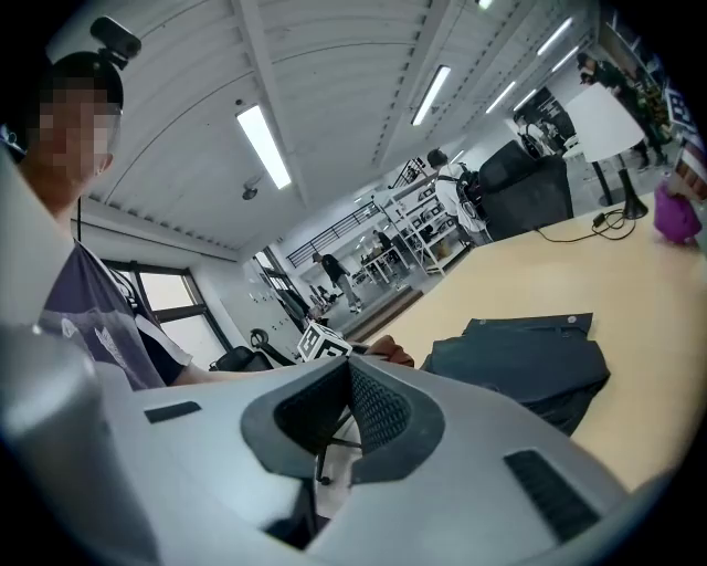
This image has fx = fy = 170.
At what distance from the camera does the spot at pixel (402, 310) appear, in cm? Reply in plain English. In this image, the depth of the spot at pixel (402, 310) is roughly 293.2 centimetres.
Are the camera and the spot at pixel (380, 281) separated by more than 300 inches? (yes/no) no
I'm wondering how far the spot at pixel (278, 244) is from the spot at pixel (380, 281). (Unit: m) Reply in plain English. The actual distance between the spot at pixel (380, 281) and the spot at pixel (278, 244) is close to 2.710 metres.
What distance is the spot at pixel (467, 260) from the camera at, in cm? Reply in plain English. The depth of the spot at pixel (467, 260) is 84.3 centimetres.
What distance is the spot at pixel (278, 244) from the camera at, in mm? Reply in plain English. From the viewpoint of this photo, the spot at pixel (278, 244) is 4022 millimetres away.
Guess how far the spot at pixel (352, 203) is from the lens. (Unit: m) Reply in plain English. Along the camera's viewing axis, the spot at pixel (352, 203) is 3.996 metres out.
